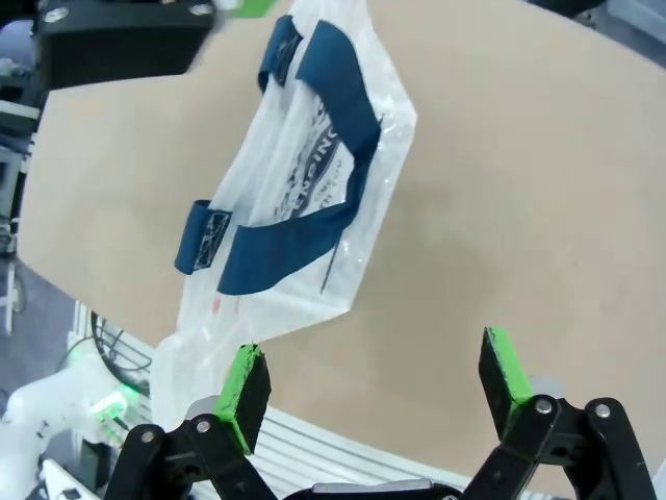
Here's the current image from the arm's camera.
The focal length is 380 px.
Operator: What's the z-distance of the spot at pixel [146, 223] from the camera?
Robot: ~18.2in
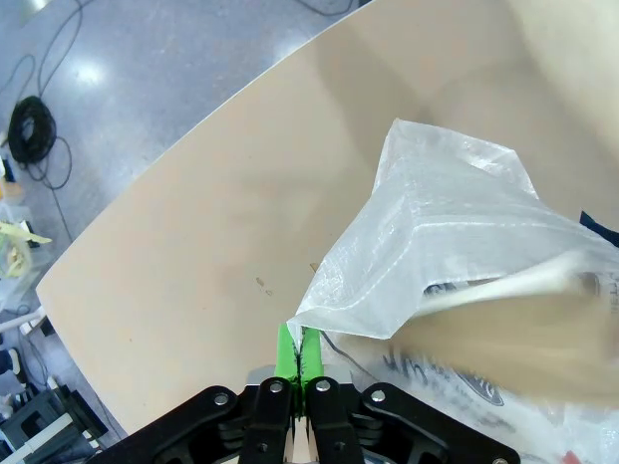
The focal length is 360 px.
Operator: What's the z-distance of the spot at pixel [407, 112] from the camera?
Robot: ~12.6in
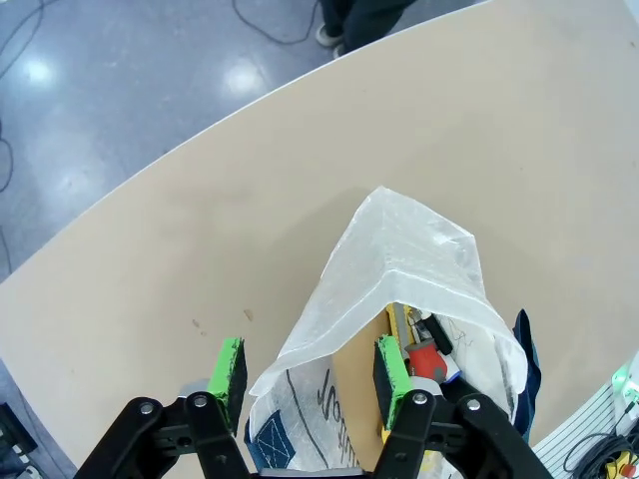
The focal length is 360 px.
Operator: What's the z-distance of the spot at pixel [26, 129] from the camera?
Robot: ~44.4in
